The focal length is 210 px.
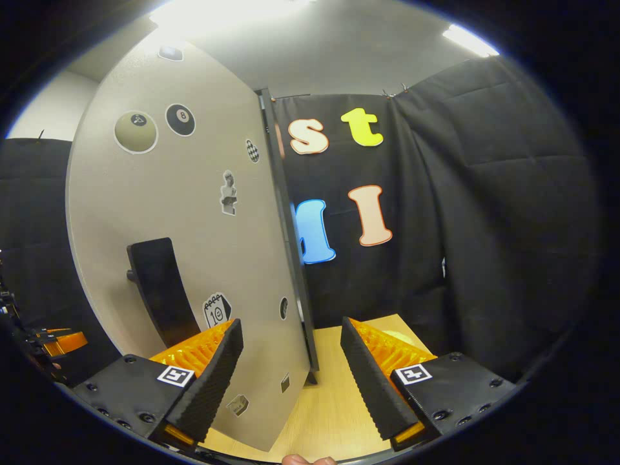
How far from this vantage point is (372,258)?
0.944 metres

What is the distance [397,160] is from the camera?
951 millimetres

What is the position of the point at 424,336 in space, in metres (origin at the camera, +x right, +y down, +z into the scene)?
(0.617, 0.603, 0.827)

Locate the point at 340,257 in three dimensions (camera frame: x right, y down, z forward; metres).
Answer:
(0.139, 0.129, 0.934)

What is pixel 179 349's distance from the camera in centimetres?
8.0

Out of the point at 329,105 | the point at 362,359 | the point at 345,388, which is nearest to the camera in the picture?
the point at 362,359

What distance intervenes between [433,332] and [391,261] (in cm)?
50.6

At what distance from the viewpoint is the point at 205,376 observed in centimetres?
6.1

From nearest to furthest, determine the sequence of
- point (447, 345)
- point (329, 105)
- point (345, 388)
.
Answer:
point (345, 388), point (447, 345), point (329, 105)

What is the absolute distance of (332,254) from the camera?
918mm

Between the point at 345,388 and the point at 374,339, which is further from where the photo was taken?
the point at 345,388

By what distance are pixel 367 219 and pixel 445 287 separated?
0.545m

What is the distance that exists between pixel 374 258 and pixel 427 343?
2.025 ft

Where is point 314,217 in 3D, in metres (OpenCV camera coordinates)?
(0.019, -0.072, 0.899)

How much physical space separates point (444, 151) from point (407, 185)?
0.285m

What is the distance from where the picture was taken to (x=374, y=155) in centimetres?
94.8

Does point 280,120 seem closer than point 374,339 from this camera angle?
No

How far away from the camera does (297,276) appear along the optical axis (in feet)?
1.325

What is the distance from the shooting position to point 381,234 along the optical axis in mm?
943

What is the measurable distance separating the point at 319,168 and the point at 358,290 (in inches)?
26.87

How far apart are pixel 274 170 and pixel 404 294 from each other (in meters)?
0.931

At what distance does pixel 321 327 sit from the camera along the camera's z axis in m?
0.945

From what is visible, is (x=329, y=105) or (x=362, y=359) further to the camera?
(x=329, y=105)
